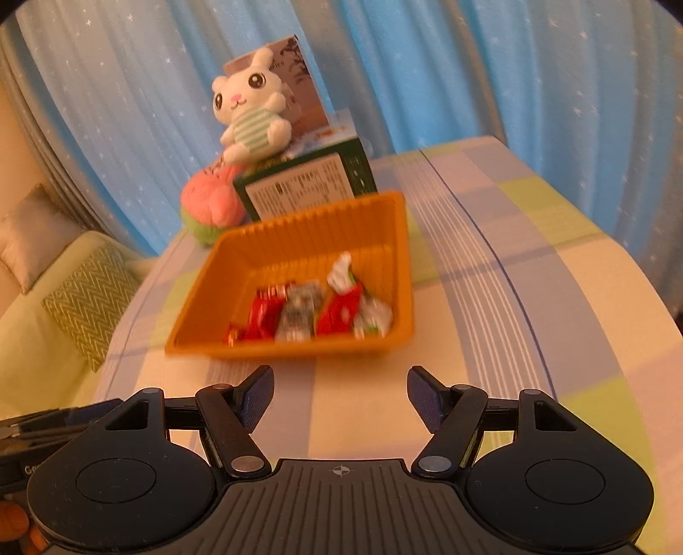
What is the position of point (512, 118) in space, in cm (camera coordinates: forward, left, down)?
(57.4, -39.3, -40.3)

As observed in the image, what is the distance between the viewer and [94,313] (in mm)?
957

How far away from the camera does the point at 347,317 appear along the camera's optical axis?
0.308 meters

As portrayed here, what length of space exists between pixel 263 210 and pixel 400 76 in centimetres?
47.3

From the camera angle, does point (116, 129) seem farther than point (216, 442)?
Yes

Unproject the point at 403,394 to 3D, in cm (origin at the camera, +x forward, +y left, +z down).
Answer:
(27.0, -5.5, 8.7)

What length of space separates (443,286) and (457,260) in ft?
0.140

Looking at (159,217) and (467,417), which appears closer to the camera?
(467,417)

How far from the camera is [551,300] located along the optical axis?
274mm

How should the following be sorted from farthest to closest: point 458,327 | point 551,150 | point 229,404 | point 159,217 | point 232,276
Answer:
1. point 159,217
2. point 551,150
3. point 232,276
4. point 458,327
5. point 229,404

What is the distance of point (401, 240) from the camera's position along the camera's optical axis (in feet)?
1.019

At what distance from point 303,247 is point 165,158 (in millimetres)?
818

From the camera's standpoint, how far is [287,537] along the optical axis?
39 mm

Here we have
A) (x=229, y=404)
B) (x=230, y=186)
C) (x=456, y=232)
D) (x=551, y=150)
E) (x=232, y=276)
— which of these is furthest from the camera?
(x=551, y=150)

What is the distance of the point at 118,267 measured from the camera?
109.2 centimetres

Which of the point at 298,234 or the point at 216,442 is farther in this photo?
the point at 298,234

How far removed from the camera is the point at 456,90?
1.863 ft

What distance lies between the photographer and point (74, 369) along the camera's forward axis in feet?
3.189

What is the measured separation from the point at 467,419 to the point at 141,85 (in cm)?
110.8

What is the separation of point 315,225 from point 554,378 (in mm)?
326

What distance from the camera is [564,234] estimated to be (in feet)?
1.056

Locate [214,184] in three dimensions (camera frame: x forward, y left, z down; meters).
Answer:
(0.538, 0.234, -0.206)

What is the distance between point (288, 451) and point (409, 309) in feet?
0.547
